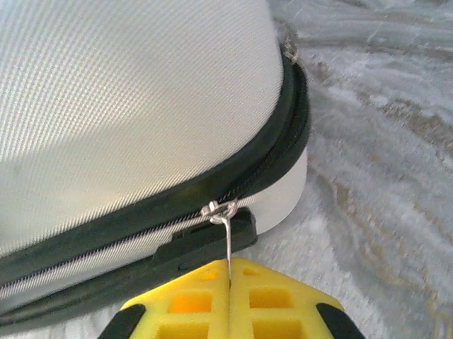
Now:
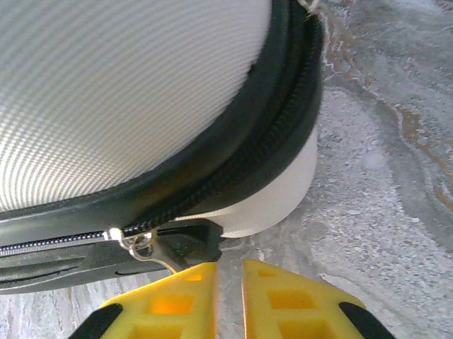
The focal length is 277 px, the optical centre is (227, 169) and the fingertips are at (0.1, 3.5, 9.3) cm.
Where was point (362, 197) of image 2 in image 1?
[307, 255]
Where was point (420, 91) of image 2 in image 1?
[348, 168]
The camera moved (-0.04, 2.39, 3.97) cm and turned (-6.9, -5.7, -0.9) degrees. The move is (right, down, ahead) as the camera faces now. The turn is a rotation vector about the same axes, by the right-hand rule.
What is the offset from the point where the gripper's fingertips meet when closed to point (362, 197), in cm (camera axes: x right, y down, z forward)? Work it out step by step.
In image 1: (307, 255)
Lens distortion: small
Without the rotation = (307, 255) rotated by (6.9, 5.7, 0.9) degrees = (334, 223)
Disparity in x = 334 − 362 = -28 px
Pixels from centre = 334 − 227 = 107 px
Depth = (focal length × move right − pixels from centre × move ahead) ÷ disparity = (277 × (-0.04) − 107 × 3.97) ÷ (-28) = (-11.08 − 424.79) ÷ (-28) = -435.87 ÷ (-28) = 15.6 cm
Right of the camera = (x − centre x) × depth ÷ focal length = (362 − 227) × 15.6 ÷ 277 = 7.6 cm
Down from the camera = (y − centre y) × depth ÷ focal length = (197 − 169) × 15.6 ÷ 277 = 1.6 cm
From the fingertips = (right, down, depth) − fingertips = (7.6, 1.6, 15.6) − (0.1, 3.5, 9.3) = (7.5, -1.9, 6.3) cm
If I closed now, would that point be between the fingertips? no
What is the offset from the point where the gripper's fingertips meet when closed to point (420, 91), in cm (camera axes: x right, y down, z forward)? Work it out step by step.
In image 1: (348, 168)
Lens distortion: small
Without the rotation = (348, 168) rotated by (6.9, 5.7, 0.9) degrees = (384, 136)
Disparity in y = 136 − 91 = 45 px
Pixels from centre = 136 − 169 = -33 px
Depth = (focal length × move down − pixels from centre × move ahead) ÷ disparity = (277 × 2.39 − (-33) × 3.97) ÷ 45 = (662.03 − (-131.01)) ÷ 45 = 793.04 ÷ 45 = 17.6 cm
Right of the camera ≈ 12.4 cm
Down from the camera ≈ -5.1 cm
From the fingertips = (right, down, depth) − fingertips = (12.4, -5.1, 17.6) − (0.1, 3.5, 9.3) = (12.3, -8.6, 8.3) cm
If I closed now, would that point be between the fingertips? no
